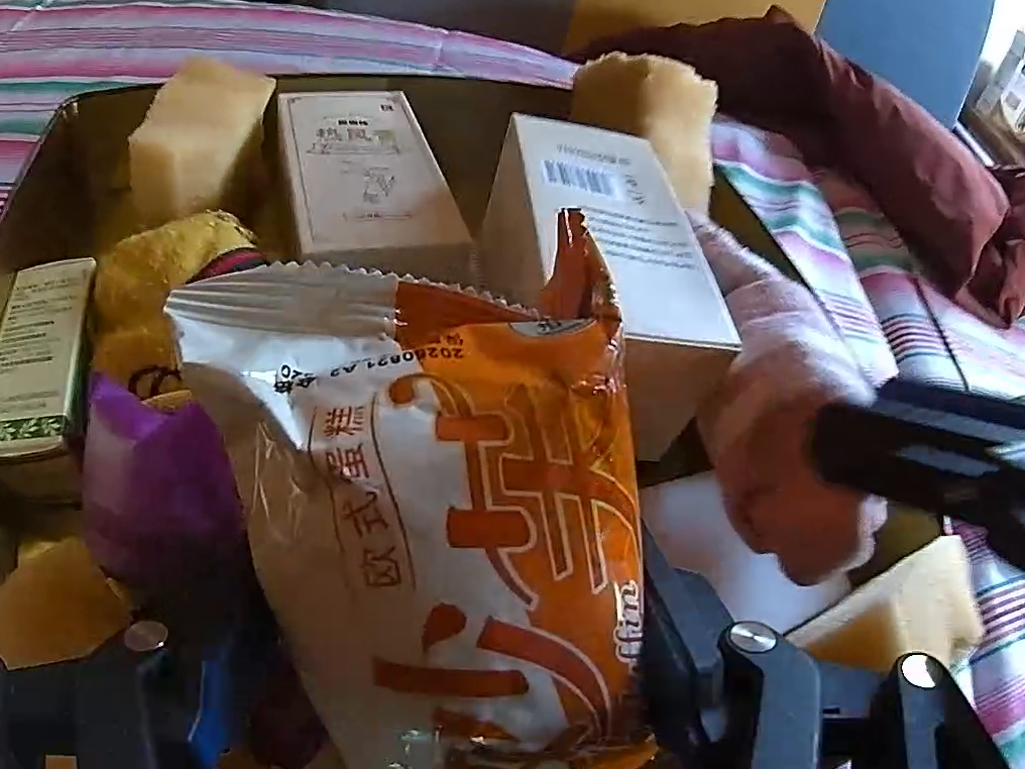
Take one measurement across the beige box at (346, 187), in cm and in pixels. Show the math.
Physical span ≈ 5.2 cm
Opposite edges: (281, 189), (447, 185)
Span in pixels = √((447 − 281)² + (189 − 185)²) = 166 px
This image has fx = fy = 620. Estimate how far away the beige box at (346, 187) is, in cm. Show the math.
Distance = focal length × physical span ÷ span in pixels = 620 × 5.2 ÷ 166 = 19.4 cm
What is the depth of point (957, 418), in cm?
9.7
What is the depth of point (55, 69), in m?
0.307
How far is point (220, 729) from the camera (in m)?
0.068
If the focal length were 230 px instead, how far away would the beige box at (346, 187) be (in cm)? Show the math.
Distance = focal length × physical span ÷ span in pixels = 230 × 5.2 ÷ 166 = 7.2 cm
